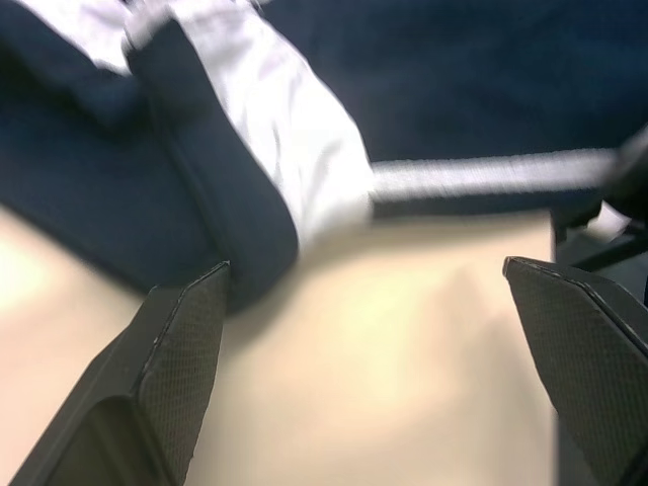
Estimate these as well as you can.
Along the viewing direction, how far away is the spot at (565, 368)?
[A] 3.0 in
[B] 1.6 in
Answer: [A] 3.0 in
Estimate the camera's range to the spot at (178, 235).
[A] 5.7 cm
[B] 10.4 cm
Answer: [B] 10.4 cm
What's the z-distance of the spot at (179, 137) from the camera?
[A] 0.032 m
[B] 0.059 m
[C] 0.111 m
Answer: [C] 0.111 m
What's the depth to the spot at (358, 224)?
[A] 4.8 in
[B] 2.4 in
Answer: [A] 4.8 in
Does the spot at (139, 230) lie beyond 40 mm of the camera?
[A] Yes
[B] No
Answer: [A] Yes
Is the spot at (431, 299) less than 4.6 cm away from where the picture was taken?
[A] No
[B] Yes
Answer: [A] No
